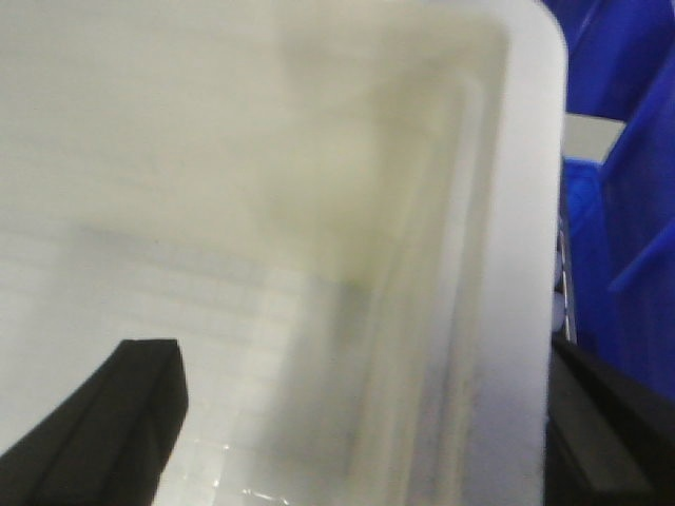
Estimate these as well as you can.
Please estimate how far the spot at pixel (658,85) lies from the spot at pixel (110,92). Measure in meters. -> 0.345 meters
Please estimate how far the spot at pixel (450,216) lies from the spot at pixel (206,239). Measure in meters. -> 0.211 meters
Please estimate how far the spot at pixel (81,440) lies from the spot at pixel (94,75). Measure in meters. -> 0.167 meters
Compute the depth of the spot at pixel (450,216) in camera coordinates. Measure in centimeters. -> 13.8 centimeters
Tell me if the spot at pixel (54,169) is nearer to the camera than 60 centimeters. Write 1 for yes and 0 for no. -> 1
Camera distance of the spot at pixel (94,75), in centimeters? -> 20.7 centimeters
